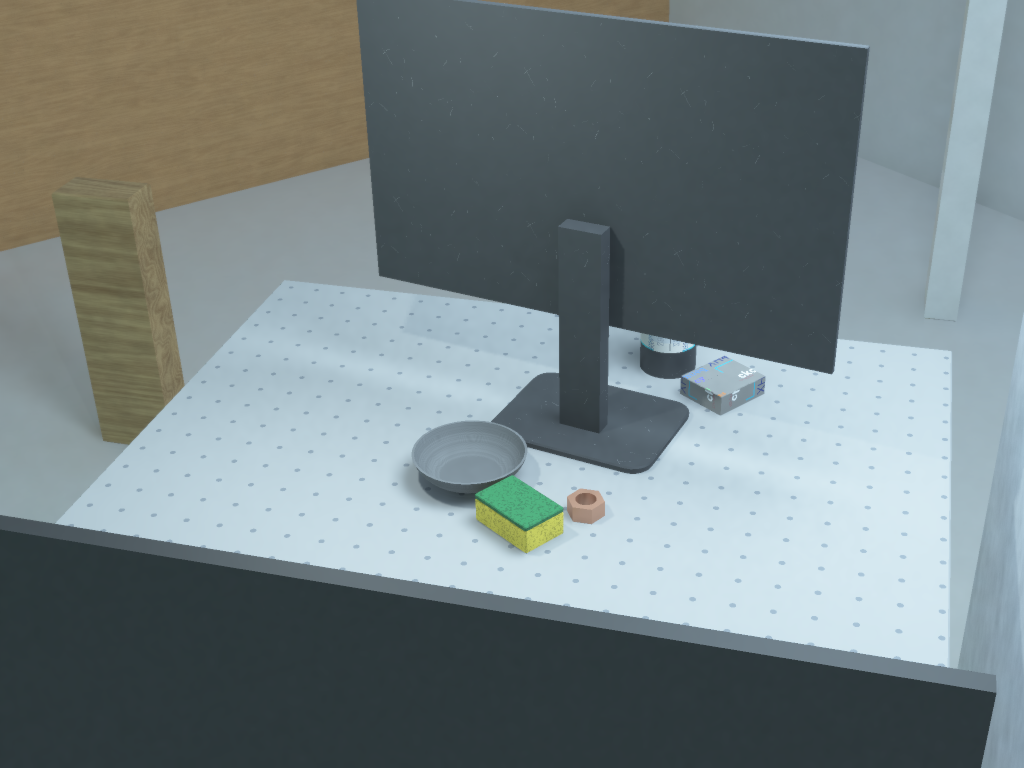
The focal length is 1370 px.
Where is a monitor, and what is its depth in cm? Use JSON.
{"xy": [614, 191], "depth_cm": 156.1}
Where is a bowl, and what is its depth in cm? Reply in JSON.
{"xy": [469, 455], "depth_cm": 167.7}
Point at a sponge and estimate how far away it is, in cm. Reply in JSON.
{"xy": [519, 513], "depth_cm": 151.6}
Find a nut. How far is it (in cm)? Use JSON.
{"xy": [585, 506], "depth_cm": 155.2}
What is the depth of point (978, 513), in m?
3.025
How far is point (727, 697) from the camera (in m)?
1.113
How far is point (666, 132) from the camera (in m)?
1.496
